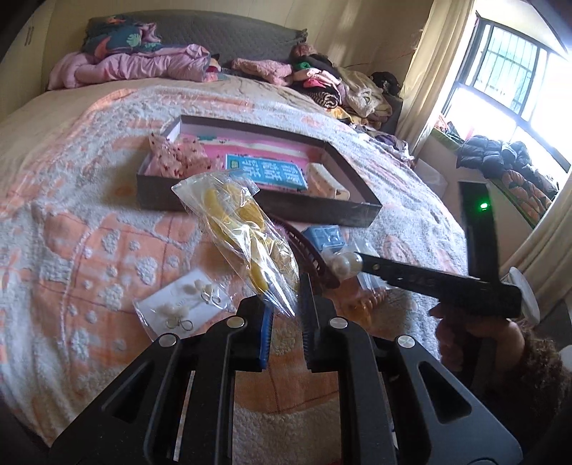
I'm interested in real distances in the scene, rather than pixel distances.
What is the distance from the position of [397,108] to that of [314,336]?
2.118 meters

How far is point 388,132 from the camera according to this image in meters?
1.690

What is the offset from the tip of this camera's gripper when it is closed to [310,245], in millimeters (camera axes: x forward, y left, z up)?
(66, -23, 19)

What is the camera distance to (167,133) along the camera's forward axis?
0.273 meters

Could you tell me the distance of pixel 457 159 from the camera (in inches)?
48.38

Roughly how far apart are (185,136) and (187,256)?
27.2cm

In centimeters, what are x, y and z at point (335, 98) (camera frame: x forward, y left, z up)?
(149.2, -39.4, 102.0)

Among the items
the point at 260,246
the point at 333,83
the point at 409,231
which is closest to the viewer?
the point at 260,246

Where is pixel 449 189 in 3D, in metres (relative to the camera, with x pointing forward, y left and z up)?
(1.352, -1.283, 0.299)

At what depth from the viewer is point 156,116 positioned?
397mm

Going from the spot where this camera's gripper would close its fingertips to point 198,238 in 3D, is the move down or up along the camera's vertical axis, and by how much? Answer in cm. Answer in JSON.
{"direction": "up", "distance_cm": 2.5}

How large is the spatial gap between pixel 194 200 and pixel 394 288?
0.232m

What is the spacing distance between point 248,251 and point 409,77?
2.233m

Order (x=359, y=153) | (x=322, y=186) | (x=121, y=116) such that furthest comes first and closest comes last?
(x=359, y=153), (x=121, y=116), (x=322, y=186)

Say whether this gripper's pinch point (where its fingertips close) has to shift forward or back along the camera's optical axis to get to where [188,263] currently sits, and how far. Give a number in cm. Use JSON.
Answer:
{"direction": "forward", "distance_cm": 4.0}

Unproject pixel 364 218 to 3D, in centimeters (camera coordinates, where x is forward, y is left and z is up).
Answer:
(28.4, -10.7, 1.3)

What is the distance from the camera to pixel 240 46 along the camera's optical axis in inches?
55.91

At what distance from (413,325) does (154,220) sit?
0.961ft

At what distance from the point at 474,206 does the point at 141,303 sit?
0.258 metres

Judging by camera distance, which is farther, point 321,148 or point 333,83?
point 333,83

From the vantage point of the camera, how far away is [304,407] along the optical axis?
11.9cm

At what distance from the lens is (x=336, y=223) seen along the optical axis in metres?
0.276

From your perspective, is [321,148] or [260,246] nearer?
[260,246]

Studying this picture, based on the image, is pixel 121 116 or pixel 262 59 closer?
pixel 121 116

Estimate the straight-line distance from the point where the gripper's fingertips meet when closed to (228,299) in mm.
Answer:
57

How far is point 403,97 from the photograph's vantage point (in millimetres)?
1542

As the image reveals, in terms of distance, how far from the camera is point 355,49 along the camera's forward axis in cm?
181.0
